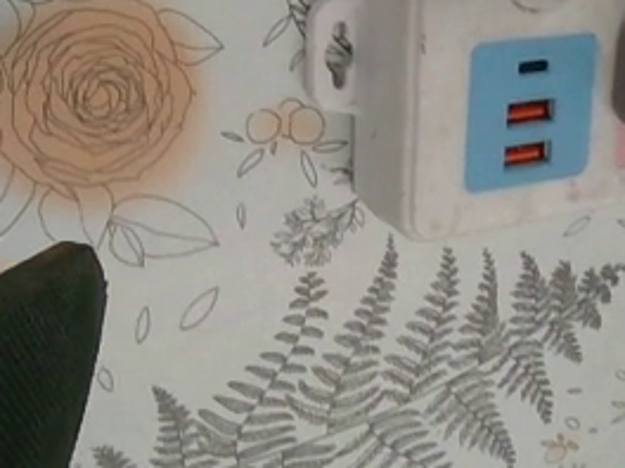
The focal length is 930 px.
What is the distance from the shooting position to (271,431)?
0.808 ft

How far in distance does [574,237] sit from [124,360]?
12.8cm

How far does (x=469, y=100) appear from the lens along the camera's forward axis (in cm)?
19.4

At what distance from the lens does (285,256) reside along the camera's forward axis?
0.228 m

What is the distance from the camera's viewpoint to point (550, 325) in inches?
10.70

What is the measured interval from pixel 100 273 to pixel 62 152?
0.053 m

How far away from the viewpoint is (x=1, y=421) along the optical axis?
0.378 feet

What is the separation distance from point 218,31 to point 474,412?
13.8cm

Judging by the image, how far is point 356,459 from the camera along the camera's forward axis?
10.30 inches

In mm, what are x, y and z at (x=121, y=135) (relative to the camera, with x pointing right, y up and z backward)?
(-40, 21, -200)

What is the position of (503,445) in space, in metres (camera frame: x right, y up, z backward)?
(0.058, -0.063, -0.283)

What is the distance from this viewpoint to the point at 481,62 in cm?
19.2

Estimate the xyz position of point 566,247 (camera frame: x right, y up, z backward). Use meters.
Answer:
(0.073, -0.004, -0.263)

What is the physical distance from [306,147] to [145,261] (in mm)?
45

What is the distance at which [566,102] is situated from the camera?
8.08 inches

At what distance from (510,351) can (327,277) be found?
0.222 feet

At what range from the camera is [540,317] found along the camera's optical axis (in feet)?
0.884
